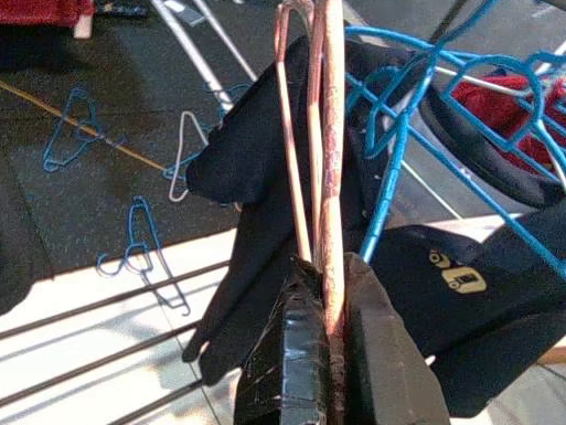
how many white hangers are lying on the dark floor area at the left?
just one
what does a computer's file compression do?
it encodes data more efficiently so that a file takes up less storage space.
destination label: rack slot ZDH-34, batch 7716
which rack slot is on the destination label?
rack slot ZDH-34
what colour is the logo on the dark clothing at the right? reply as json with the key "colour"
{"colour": "yellow"}
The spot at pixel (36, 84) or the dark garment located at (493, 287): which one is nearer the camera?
I'd say the dark garment located at (493, 287).
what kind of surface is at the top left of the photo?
it's a dark, flat floor-like surface with hangers lying on it.
